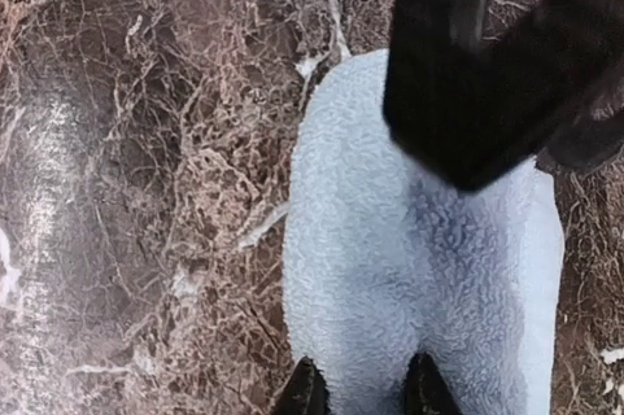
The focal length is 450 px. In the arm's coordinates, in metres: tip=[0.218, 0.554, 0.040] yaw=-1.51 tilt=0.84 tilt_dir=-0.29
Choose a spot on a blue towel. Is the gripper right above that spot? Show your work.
Blue towel: pixel (405, 265)
Going straight down, the gripper lands at: (364, 375)
Gap right in the picture ~ 0.007 m
Gap up in the picture ~ 0.027 m
Picture right, in the arm's axes = (cos(yaw), sin(yaw)) = (cos(-1.51), sin(-1.51)) = (0.061, -0.998)
Picture up, in the arm's axes = (-sin(yaw), cos(yaw)) = (0.998, 0.061)
Move = gap right * picture right + gap up * picture up = 0.007 * (0.061, -0.998) + 0.027 * (0.998, 0.061) = (0.027, -0.005) m
Goal = tip + move = (0.218, 0.554) + (0.027, -0.005) = (0.245, 0.549) m
Length of the move = sqrt(0.027**2 + (-0.005)**2) = 0.027 m
Lined up (within 0.02 m)? 0.027 >= 0.02, so no
